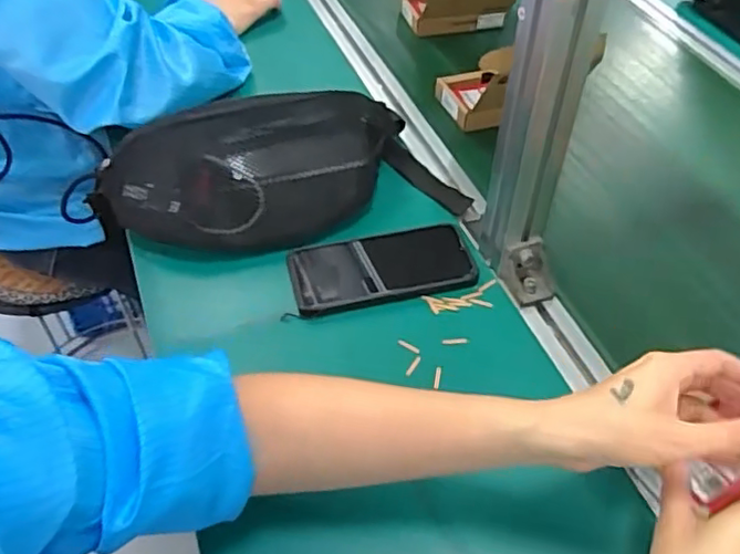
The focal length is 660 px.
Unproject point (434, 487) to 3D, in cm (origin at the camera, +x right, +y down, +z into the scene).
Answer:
(4.6, 14.9, 45.5)

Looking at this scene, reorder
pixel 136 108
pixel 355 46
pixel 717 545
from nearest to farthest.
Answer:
pixel 717 545 < pixel 136 108 < pixel 355 46

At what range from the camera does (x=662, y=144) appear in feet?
2.532

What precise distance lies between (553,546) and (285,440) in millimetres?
197

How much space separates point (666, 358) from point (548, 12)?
1.310ft

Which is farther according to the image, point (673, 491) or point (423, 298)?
point (423, 298)

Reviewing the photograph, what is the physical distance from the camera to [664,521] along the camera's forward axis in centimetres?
36.6

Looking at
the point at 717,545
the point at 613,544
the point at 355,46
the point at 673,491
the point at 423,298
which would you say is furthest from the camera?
the point at 355,46

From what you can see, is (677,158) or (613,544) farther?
(677,158)

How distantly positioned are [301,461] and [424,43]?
705mm

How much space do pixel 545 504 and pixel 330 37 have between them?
712 mm

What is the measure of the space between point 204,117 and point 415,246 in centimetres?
27.9

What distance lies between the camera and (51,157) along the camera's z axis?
81.4 centimetres

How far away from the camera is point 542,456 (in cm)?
37.3

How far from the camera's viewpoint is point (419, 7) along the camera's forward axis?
95.6 centimetres

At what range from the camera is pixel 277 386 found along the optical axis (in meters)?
0.407

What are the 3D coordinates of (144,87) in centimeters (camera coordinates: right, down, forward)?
(-23.2, -19.4, 71.6)

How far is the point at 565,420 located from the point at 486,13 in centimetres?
72.9

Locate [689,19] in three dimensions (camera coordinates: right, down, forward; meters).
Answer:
(0.491, -0.391, 1.012)

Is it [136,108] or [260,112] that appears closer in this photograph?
[260,112]

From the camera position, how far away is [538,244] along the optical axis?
58.2 cm

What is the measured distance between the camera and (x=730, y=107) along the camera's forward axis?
837 mm

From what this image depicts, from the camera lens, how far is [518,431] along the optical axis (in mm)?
366
